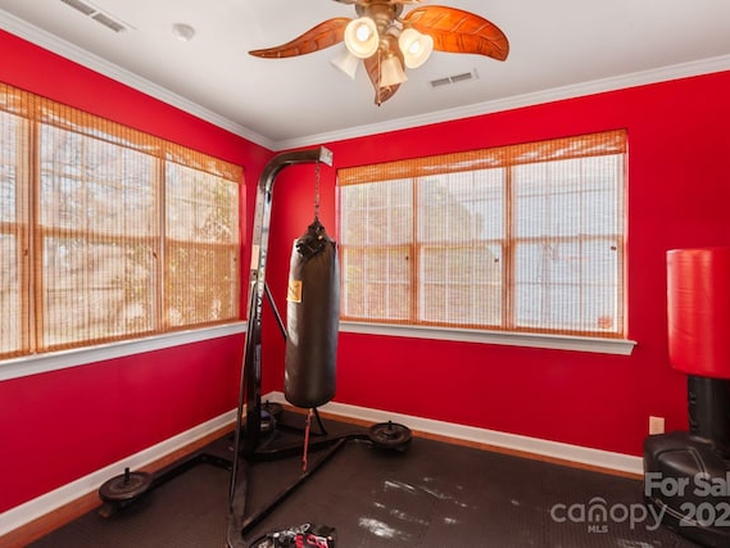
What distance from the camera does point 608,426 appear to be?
8.50 ft

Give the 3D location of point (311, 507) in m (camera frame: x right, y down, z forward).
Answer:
(-0.33, 1.42, 2.19)

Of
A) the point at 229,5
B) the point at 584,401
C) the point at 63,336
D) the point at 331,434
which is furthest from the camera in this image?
the point at 331,434

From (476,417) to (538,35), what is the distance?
9.03 ft

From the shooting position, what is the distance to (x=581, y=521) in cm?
206

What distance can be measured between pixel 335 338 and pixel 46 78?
2.30 metres

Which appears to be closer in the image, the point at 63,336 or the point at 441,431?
the point at 63,336

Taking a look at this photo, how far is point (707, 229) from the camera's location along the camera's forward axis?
234 cm

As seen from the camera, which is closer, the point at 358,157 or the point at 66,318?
the point at 66,318

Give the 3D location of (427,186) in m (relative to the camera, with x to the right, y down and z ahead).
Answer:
(0.56, -0.78, 3.20)

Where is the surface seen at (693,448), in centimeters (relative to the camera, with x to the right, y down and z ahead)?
(184, 98, 199)

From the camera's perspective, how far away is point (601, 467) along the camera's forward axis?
2.58 metres

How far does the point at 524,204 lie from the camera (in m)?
2.84

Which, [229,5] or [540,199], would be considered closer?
[229,5]

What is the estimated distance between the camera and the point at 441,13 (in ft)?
4.40

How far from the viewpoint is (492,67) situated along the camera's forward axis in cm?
239

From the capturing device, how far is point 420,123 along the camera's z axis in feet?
10.5

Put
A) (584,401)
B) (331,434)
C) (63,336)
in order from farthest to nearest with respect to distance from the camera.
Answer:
1. (331,434)
2. (584,401)
3. (63,336)

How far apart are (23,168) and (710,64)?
4.22 metres

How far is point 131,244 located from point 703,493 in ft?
12.3

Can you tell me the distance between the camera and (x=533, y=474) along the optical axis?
253 centimetres

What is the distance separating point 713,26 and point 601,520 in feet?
9.37

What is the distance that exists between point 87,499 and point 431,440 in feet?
7.99
